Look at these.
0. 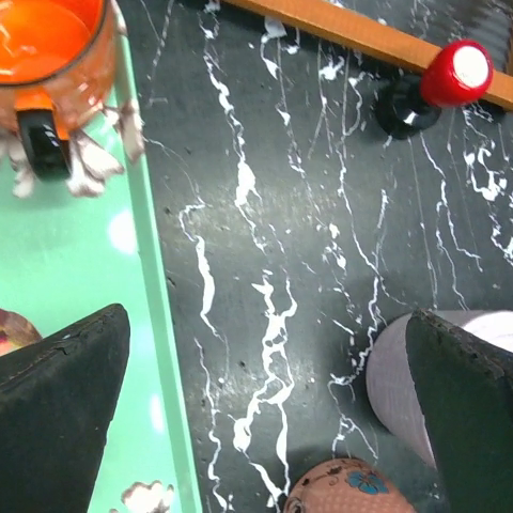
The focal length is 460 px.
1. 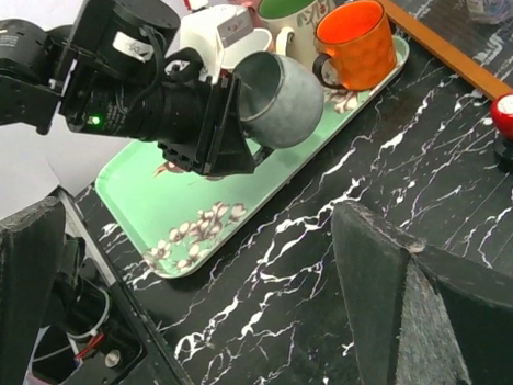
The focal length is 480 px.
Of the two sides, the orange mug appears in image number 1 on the right.
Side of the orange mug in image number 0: left.
